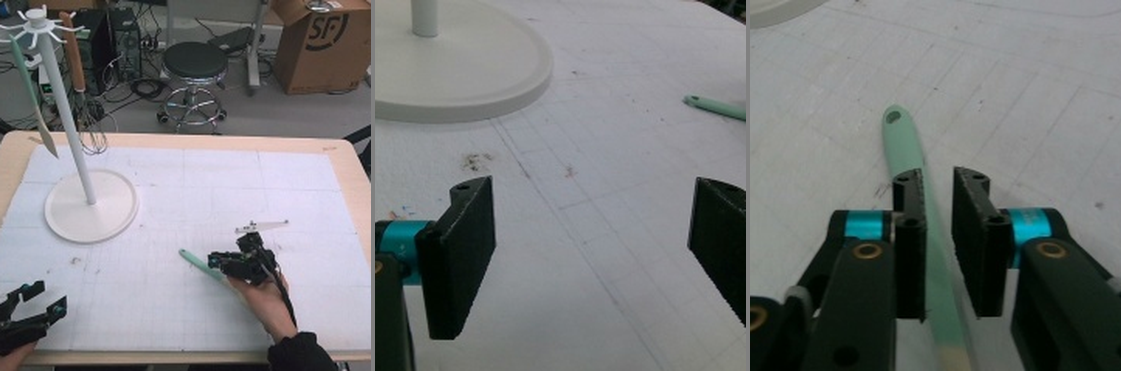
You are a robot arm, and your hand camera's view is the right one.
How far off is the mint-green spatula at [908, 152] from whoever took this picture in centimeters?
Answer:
14.7 cm
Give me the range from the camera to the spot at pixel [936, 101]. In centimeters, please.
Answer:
15.8 cm
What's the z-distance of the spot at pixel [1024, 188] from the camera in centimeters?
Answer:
12.7 cm
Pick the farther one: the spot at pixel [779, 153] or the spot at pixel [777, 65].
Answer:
The spot at pixel [777, 65]
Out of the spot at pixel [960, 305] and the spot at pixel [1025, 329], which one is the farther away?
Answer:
The spot at pixel [960, 305]
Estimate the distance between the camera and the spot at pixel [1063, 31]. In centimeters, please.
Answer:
15.2 cm
